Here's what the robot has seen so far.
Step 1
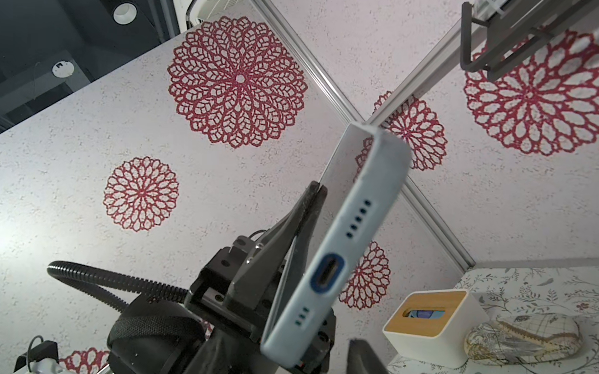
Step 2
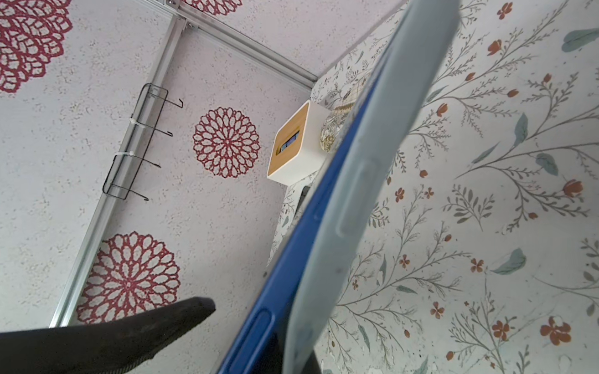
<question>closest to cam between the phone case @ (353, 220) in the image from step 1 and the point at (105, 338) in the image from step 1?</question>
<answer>the phone case @ (353, 220) in the image from step 1</answer>
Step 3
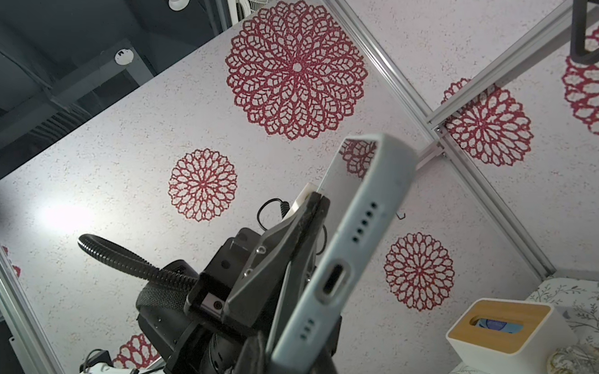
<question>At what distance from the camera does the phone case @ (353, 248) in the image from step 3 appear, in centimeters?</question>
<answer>7.6 cm</answer>
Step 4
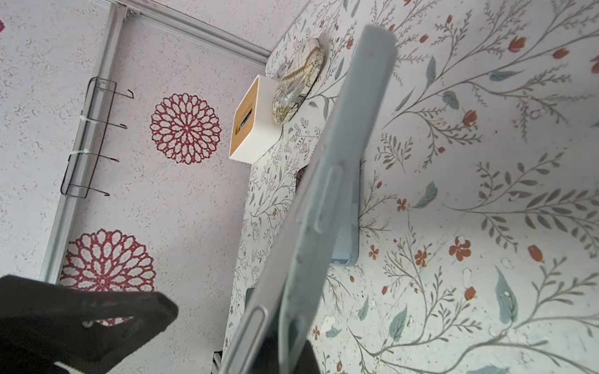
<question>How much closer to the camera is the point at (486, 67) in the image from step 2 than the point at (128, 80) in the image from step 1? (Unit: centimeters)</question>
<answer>44.8 cm</answer>
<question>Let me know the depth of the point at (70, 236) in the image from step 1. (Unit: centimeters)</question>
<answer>66.5 cm</answer>
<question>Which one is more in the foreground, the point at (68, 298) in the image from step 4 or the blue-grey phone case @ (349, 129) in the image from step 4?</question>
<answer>the blue-grey phone case @ (349, 129) in the image from step 4</answer>
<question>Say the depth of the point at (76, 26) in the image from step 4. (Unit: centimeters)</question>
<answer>66.3 cm</answer>
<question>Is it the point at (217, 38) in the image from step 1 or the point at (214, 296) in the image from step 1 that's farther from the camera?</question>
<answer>the point at (217, 38) in the image from step 1</answer>
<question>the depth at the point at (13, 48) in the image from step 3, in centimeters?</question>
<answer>210.9 cm</answer>
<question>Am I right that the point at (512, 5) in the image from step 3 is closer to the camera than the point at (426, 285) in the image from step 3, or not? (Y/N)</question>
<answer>Y</answer>
